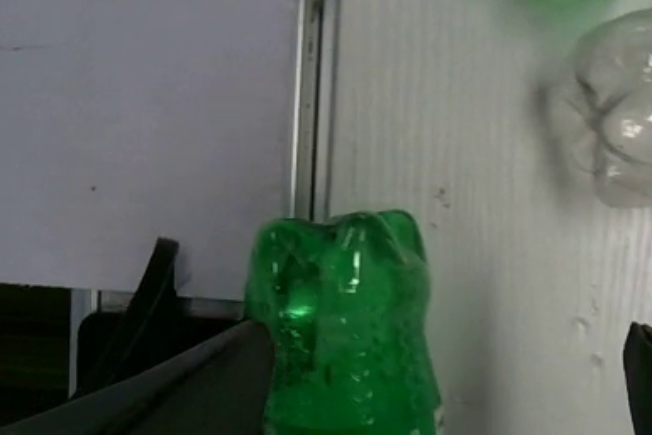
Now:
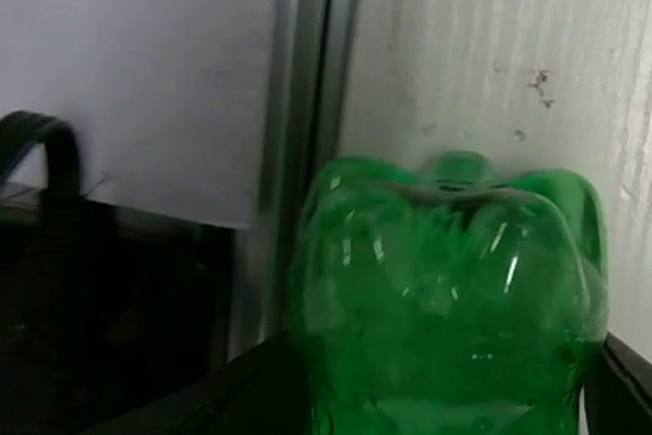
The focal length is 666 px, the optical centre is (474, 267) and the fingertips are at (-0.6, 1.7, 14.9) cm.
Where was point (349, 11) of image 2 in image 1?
[326, 168]
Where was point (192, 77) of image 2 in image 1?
[237, 213]
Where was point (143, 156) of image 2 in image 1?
[211, 261]
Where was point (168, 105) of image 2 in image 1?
[225, 230]
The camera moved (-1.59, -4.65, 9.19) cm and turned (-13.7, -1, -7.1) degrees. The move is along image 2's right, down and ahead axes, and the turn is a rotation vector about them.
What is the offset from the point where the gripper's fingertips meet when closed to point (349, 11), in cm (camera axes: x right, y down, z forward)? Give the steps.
Same point in image 1: (326, 168)
Lens distortion: small, but the parallax is too slight for a reliable depth
Estimated depth ≈ 14.4 cm
Right of the camera = (x - centre x) * depth / focal length = (349 - 474) * 14.4 / 666 = -2.7 cm
Down from the camera = (y - centre y) * depth / focal length = (11 - 267) * 14.4 / 666 = -5.5 cm
Offset = (right, down, depth) - fingertips = (-2.7, -5.5, 14.4) - (-0.6, 1.7, 14.9) = (-2.1, -7.2, -0.5) cm
Between the fingers? no
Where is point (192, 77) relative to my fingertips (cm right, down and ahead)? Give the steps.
Same point in image 1: (237, 213)
Lens distortion: small
Without the rotation = (237, 213) rotated by (13.7, 1, 7.1) degrees = (256, 17)
Parallax in x = 256 - 192 = 64 px
Pixels from centre = 256 - 474 = -218 px
Depth = (focal length * move right - pixels from centre * move ahead) / parallax = (666 * (-1.59) - (-218) * 9.19) / 64 = (-1058.94 - (-2003.42)) / 64 = 944.48 / 64 = 14.8 cm
Right of the camera = (x - centre x) * depth / focal length = (192 - 474) * 14.8 / 666 = -6.3 cm
Down from the camera = (y - centre y) * depth / focal length = (77 - 267) * 14.8 / 666 = -4.2 cm
Offset = (right, down, depth) - fingertips = (-6.3, -4.2, 14.8) - (-0.6, 1.7, 14.9) = (-5.7, -5.9, -0.1) cm
Between the fingers? no
